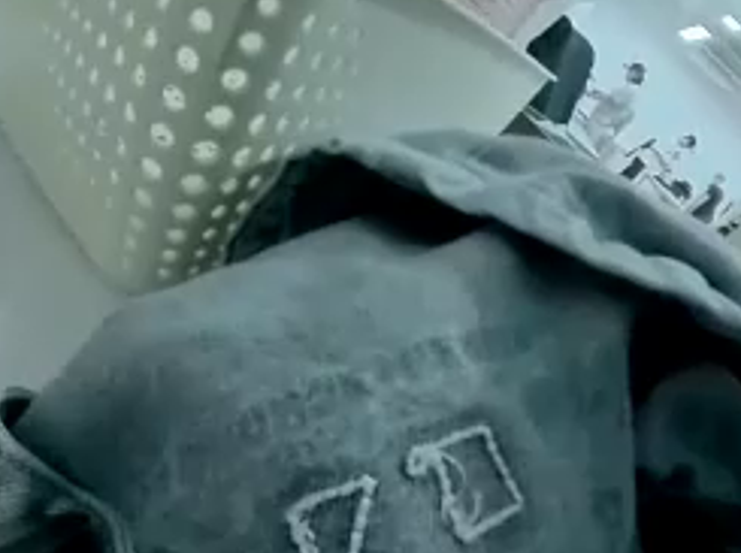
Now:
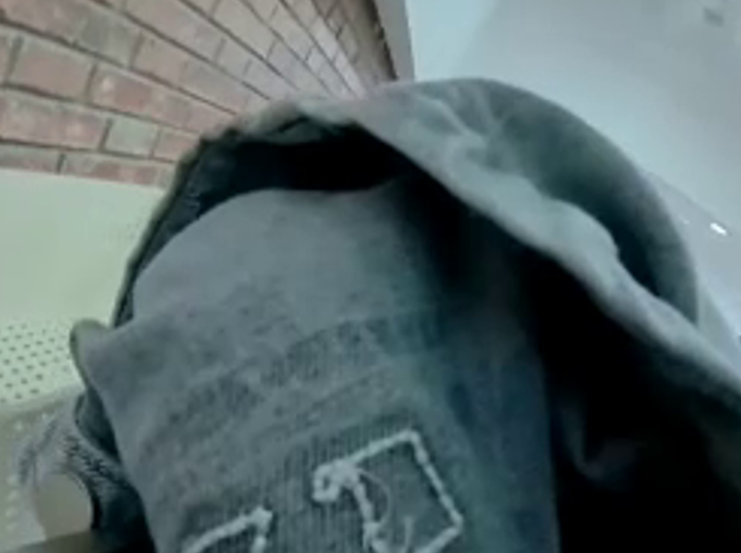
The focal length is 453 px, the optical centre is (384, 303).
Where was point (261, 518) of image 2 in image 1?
moved
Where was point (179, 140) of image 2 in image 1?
out of view
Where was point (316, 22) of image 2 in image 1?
out of view
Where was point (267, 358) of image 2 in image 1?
moved
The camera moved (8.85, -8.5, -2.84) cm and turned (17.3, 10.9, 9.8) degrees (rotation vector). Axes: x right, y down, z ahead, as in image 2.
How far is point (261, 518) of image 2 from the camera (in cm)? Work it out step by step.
Same point in image 1: it moved, so can't triangulate
Depth ≈ 5.7 cm
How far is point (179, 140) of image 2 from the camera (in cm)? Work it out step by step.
Same point in image 1: out of view, so can't triangulate
Depth ≈ 69.6 cm
